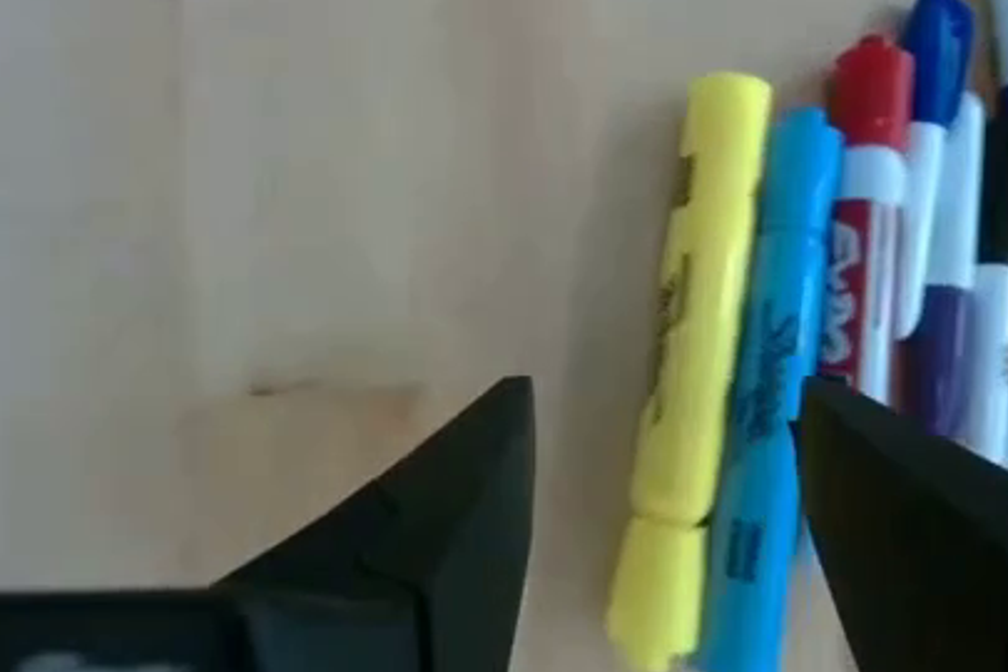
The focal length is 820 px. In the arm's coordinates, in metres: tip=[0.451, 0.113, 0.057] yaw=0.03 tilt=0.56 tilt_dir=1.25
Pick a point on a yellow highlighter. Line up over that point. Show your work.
Yellow highlighter: pixel (683, 364)
Where the gripper would land: (590, 424)
Error right in the image ~ 0.014 m
Error up in the image ~ 0.012 m
Image right, in the arm's axes = (cos(yaw), sin(yaw)) = (cos(0.03), sin(0.03)) = (1.000, 0.030)
Image up, in the arm's axes = (-sin(yaw), cos(yaw)) = (-0.030, 1.000)
Move = error right * image right + error up * image up = 0.014 * (1.000, 0.030) + 0.012 * (-0.030, 1.000) = (0.014, 0.012) m
Target = tip + move = (0.451, 0.113) + (0.014, 0.012) = (0.465, 0.125) m
Distance to move = sqrt(0.014**2 + 0.012**2) = 0.018 m
Already lined up (within 0.02 m)? 0.018 < 0.02, so yes
